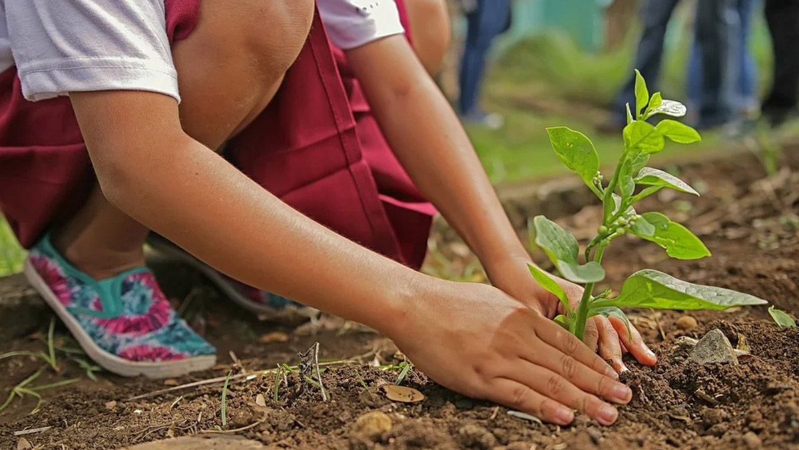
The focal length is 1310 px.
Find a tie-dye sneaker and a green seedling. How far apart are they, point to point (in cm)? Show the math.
Tie-dye sneaker: pixel (119, 318), depth ≈ 116.0 cm
Green seedling: pixel (628, 222), depth ≈ 86.1 cm
Offset across the image ≈ 40.8 cm
Depth offset = 116.0 − 86.1 = 29.9 cm
Distance = √(offset across the image² + depth offset²) = √(40.8² + 29.9²) = 50.6 cm
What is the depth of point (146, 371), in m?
1.139
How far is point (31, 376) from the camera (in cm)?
115.1
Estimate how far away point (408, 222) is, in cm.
123.3
